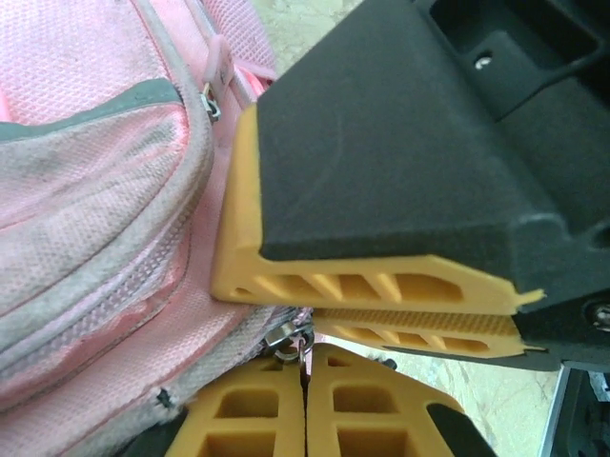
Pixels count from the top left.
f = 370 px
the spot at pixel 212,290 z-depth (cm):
7.2
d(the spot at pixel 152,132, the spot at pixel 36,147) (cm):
2.1
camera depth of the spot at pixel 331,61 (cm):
6.2
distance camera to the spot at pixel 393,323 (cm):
7.2
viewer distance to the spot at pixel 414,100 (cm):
4.8
